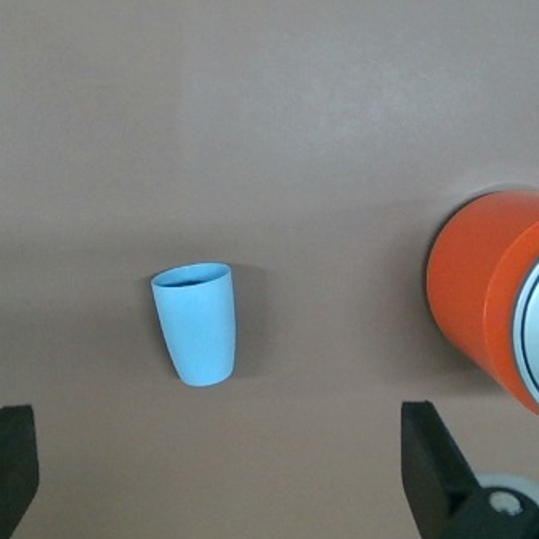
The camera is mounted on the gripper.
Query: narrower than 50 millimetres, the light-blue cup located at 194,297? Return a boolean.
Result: False
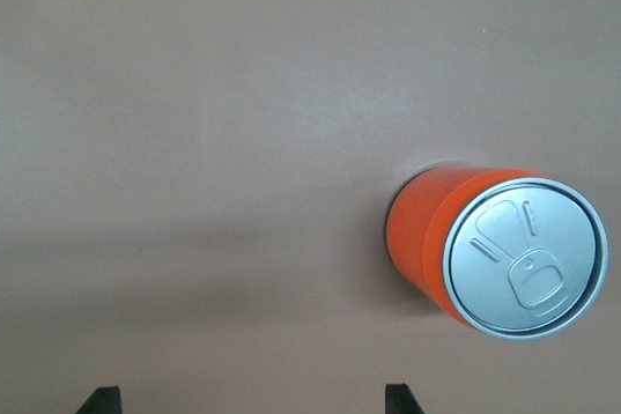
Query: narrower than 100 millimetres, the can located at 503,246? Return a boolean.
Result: False
